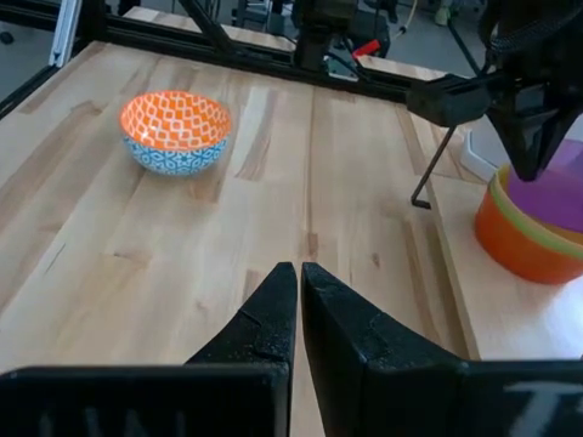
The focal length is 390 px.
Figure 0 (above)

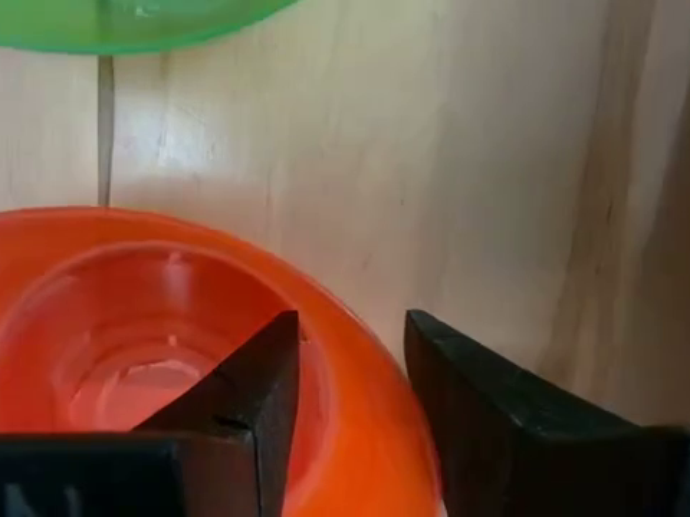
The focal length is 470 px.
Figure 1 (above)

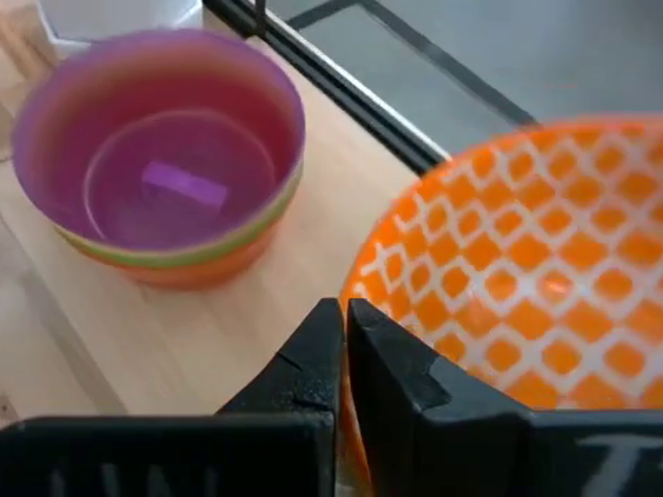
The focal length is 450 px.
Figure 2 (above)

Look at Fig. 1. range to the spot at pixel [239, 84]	11.2 cm
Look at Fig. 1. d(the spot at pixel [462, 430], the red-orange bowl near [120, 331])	8.2 cm
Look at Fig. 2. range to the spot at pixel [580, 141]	13.3 cm
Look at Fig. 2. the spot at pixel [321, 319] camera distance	9.2 cm
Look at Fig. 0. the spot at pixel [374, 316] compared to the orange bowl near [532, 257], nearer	The spot at pixel [374, 316]
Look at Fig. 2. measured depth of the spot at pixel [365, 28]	162.9 cm
